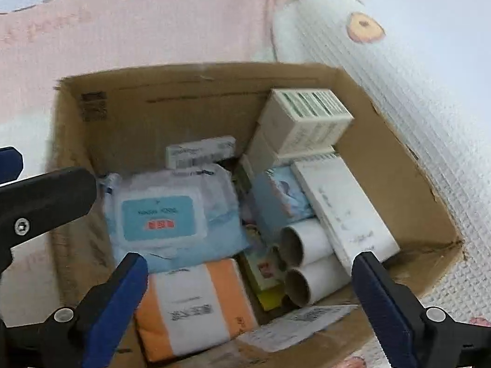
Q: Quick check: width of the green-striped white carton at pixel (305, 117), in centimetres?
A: Around 6.7 centimetres, I'd say.
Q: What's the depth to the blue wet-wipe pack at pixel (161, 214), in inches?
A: 11.5 inches.
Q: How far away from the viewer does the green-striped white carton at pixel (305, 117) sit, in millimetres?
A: It's roughly 271 millimetres from the lens.
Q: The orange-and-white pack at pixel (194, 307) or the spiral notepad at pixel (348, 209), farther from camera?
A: The spiral notepad is deeper.
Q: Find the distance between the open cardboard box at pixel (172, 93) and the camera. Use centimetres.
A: I'd say 24.6 centimetres.
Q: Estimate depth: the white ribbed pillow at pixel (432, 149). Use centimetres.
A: 26.0 centimetres.
